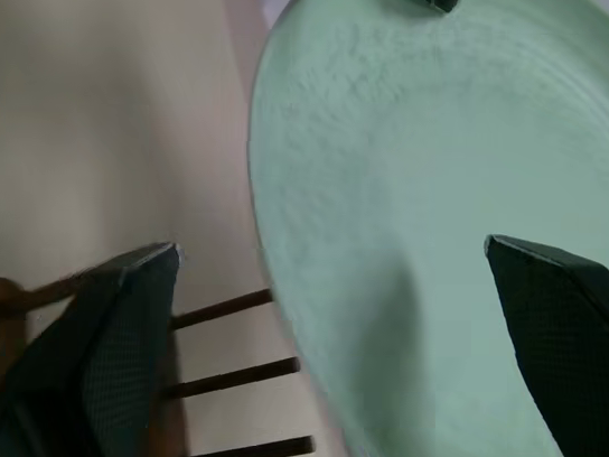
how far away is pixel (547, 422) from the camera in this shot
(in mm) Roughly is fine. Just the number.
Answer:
81
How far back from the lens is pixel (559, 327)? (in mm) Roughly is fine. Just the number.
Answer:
78
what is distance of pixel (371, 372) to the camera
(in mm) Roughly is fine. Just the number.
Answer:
108
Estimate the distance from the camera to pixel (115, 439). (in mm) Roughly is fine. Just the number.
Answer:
66
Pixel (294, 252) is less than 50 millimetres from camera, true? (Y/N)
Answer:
N
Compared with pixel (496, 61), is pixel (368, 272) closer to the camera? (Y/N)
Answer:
Y
